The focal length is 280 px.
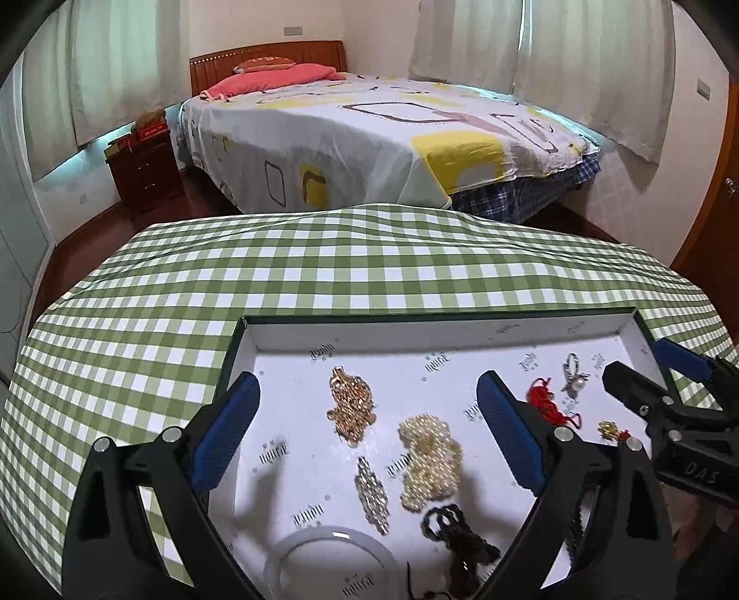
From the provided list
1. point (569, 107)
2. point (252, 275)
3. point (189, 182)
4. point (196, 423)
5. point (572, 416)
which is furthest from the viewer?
point (189, 182)

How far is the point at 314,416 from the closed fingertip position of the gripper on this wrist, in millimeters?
53

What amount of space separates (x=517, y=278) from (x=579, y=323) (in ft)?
0.237

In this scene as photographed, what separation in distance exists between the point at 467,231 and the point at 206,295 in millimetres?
287

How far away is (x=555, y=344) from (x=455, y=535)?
0.525ft

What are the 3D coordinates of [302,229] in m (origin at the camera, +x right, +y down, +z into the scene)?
(-0.068, -0.071, 0.281)

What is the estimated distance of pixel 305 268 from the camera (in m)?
0.241

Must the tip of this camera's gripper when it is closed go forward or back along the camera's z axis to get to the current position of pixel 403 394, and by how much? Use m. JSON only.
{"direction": "forward", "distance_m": 0.036}

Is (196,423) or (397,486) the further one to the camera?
(397,486)

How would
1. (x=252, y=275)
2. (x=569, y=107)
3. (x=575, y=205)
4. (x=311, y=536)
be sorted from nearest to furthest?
(x=311, y=536), (x=252, y=275), (x=569, y=107), (x=575, y=205)

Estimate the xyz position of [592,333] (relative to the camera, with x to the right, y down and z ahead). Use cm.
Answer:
(19.3, 3.0, 18.9)

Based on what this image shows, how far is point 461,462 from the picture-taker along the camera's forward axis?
0.444 feet

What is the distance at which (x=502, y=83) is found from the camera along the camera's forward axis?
3.680ft

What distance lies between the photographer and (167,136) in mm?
1196

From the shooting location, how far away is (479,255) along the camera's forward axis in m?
0.248

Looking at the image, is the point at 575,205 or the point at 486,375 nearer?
the point at 486,375

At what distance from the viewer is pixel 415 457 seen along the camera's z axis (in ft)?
0.417

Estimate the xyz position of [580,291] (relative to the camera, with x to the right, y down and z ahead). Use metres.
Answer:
(0.214, -0.006, 0.229)

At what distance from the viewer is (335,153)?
40.9 cm

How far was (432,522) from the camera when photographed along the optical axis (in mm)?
112

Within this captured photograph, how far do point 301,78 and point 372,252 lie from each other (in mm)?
1824

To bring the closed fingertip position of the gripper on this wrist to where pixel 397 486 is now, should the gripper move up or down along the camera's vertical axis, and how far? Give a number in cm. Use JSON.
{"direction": "down", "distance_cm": 6.7}

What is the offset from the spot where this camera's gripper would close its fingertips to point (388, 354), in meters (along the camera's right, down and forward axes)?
(0.013, 0.002, 0.055)

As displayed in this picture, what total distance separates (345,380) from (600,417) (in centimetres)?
19.1

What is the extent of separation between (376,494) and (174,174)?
199.1 cm

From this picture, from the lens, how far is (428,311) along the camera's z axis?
21.8 cm

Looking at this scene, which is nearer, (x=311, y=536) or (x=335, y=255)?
(x=311, y=536)
